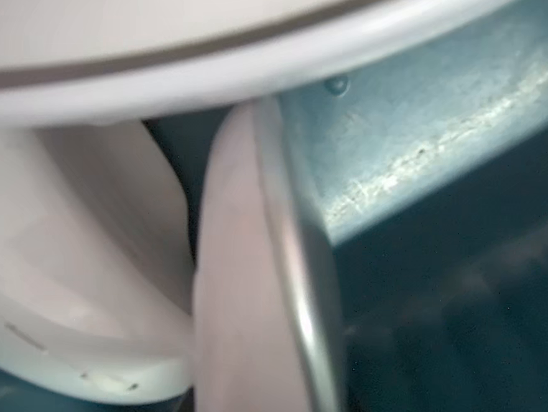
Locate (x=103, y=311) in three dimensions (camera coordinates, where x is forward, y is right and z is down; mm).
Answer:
(87, -35, 20)

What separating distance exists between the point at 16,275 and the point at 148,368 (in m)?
0.033

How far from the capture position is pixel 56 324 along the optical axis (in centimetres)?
8.7

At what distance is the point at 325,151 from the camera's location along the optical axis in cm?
10.4

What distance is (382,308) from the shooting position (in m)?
0.129

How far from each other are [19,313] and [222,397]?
0.048m

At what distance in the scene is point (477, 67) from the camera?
0.094m

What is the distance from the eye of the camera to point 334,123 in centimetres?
10.0

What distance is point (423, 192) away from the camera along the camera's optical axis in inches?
4.31

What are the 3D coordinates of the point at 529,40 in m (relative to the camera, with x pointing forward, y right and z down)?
(0.091, 0.056, -0.035)

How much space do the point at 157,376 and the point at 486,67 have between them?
99 millimetres

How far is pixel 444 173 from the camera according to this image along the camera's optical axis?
0.107m

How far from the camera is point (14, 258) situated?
0.081 m

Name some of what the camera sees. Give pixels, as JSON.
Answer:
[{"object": "silver mouse", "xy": [261, 302]}]
